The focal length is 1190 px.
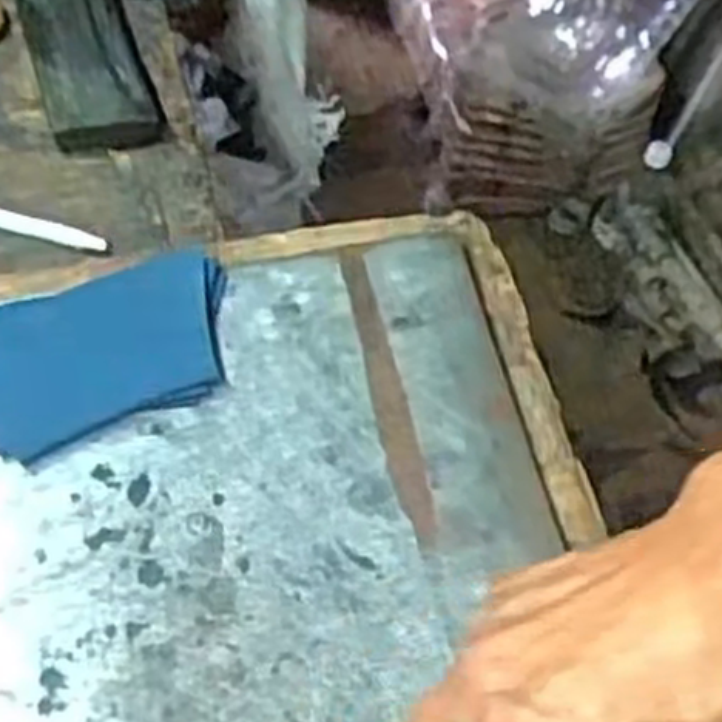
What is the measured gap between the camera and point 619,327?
1750mm

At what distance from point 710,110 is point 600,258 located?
0.277 m

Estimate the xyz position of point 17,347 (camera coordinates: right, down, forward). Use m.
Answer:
(-0.136, -0.005, 0.469)

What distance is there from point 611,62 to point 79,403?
1413 millimetres

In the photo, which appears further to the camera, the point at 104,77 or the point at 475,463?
the point at 104,77

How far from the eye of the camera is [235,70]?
1073 mm

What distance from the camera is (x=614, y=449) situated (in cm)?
164.7

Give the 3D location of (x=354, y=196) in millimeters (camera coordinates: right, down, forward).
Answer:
(-11, -258, 1866)

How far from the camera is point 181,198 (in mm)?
579

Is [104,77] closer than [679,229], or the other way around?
[104,77]

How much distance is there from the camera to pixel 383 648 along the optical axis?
1.343ft

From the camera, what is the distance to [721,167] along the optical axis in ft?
5.939

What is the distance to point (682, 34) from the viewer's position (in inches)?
67.84

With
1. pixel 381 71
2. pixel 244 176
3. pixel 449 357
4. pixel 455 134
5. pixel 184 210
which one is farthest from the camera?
pixel 381 71

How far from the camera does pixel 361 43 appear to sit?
207.5 cm

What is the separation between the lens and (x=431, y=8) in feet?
6.821

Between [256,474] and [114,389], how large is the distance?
65 mm

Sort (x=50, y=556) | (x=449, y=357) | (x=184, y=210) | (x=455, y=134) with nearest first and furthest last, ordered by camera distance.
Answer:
(x=50, y=556), (x=449, y=357), (x=184, y=210), (x=455, y=134)

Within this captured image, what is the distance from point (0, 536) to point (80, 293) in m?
0.106

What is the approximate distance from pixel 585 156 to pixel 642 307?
0.237 m

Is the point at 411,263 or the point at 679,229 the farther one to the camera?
the point at 679,229

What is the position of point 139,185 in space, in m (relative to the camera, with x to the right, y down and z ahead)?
(-0.108, -0.086, 0.580)
